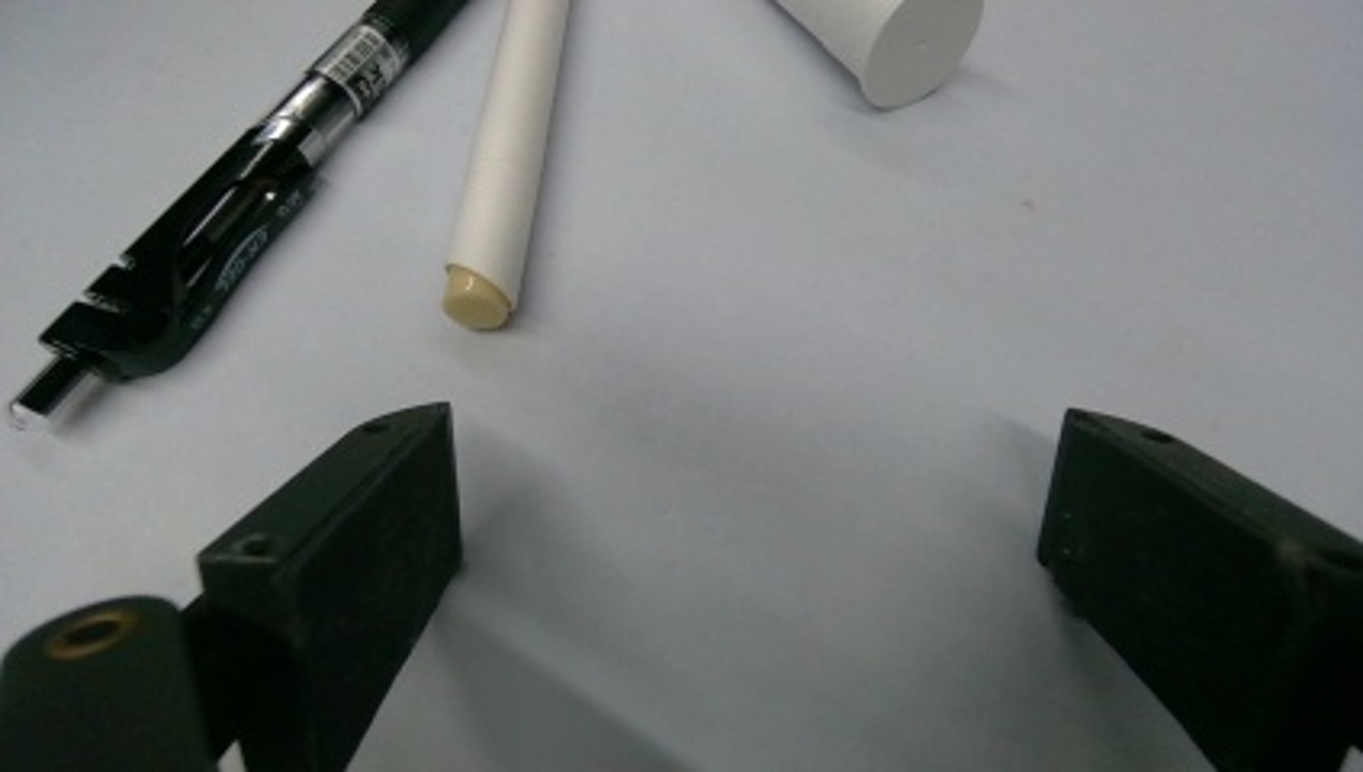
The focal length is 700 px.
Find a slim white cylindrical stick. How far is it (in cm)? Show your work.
Position in the image: (512, 152)
Opposite edges: (472, 156), (542, 169)
Size in the image = √((542 - 472)² + (169 - 156)²) = 71 px
True size ≈ 1.2 cm
Depth = focal length × true size / size in the image = 700 × 1.2 / 71 = 11.8 cm
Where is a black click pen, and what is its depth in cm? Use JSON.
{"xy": [226, 210], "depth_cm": 12.0}
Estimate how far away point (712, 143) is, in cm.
14.0
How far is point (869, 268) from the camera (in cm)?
12.5
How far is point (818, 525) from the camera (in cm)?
10.2
